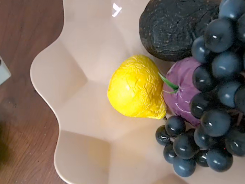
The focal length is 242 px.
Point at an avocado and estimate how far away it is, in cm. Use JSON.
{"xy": [172, 24], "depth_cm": 20.2}
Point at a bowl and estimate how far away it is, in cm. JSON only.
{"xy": [98, 140], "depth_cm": 24.1}
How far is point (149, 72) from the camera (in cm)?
21.7
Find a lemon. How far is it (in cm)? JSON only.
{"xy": [136, 88], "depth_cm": 21.3}
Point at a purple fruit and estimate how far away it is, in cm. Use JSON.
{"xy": [176, 95], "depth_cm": 19.7}
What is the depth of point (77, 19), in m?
0.25
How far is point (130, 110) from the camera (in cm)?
22.2
